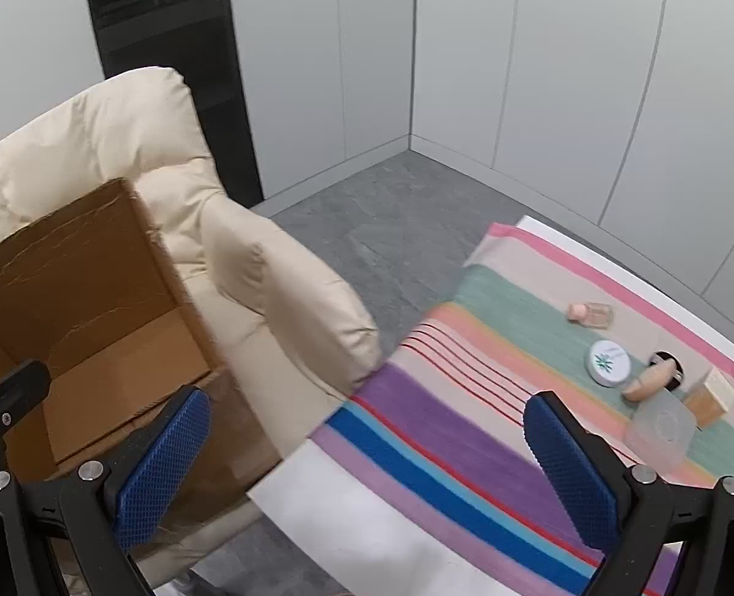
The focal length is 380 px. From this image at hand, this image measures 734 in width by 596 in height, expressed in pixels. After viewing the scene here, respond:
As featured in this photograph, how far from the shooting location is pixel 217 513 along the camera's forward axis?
0.983 feet

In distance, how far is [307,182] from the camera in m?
1.31

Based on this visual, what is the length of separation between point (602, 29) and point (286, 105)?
100.0 cm

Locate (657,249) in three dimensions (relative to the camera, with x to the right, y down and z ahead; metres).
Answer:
(0.959, -0.149, 0.964)

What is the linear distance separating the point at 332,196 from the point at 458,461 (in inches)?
46.70

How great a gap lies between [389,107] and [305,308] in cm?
125.8

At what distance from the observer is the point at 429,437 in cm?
32.7

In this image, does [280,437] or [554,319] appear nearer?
[280,437]

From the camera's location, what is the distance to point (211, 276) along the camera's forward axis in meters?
0.51

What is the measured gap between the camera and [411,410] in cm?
34.5

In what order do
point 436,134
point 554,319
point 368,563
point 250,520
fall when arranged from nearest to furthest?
1. point 368,563
2. point 250,520
3. point 554,319
4. point 436,134

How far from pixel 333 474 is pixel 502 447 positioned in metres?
0.16

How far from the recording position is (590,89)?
857mm

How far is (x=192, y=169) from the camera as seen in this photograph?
1.563 feet

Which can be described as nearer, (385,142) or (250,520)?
(250,520)

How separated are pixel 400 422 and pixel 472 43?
4.176 ft

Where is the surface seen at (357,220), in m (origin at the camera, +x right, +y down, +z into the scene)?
(-0.031, -0.261, 1.256)

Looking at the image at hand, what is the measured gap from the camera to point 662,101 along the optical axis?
699 millimetres

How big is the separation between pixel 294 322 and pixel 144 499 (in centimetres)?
33.4

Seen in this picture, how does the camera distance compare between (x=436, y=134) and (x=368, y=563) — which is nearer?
(x=368, y=563)

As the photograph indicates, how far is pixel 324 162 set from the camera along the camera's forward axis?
130.8 cm

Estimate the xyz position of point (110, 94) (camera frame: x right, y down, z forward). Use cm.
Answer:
(-37.5, -29.4, 39.6)

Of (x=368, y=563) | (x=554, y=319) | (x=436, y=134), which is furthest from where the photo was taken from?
(x=436, y=134)
